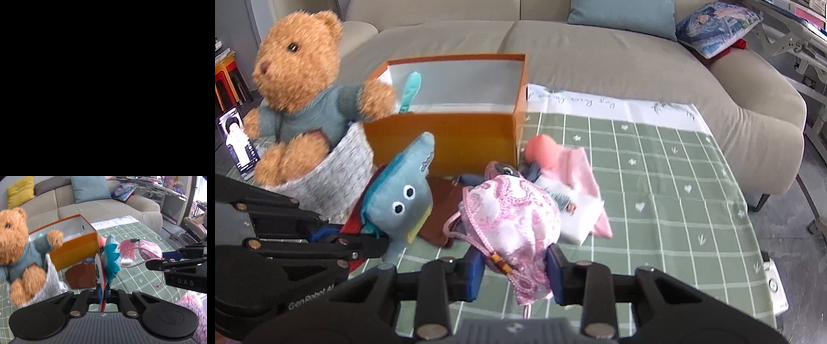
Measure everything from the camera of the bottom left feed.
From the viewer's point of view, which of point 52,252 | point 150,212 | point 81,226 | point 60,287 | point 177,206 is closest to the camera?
point 60,287

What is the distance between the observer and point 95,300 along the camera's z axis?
3.52 inches

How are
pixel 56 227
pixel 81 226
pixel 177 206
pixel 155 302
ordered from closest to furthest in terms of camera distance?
pixel 155 302
pixel 56 227
pixel 81 226
pixel 177 206

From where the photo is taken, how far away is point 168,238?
3.739ft

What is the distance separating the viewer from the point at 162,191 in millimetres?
909

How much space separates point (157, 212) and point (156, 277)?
2.795 ft

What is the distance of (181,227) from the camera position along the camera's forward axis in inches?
56.56

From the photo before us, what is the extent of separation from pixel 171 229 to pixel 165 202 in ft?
2.401

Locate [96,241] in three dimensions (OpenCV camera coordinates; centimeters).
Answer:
(-2.5, -7.5, 33.8)

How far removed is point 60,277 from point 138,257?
319 mm

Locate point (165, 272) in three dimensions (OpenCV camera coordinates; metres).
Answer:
(0.078, 0.012, 0.104)

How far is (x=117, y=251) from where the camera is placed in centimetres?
12.4

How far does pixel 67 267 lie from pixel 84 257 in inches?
2.91

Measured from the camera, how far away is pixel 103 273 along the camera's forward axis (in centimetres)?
12.5

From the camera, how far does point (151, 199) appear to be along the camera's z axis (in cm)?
146.9

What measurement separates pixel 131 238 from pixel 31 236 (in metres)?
0.501

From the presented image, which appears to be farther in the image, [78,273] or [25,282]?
[78,273]

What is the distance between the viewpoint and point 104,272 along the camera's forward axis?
126mm

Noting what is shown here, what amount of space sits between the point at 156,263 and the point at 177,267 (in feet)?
0.133

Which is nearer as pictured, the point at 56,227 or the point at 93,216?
the point at 56,227

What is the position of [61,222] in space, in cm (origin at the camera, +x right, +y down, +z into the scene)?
(-20.7, -19.1, 41.0)

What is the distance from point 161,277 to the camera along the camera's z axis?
0.319m

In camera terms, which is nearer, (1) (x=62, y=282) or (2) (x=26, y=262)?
(2) (x=26, y=262)
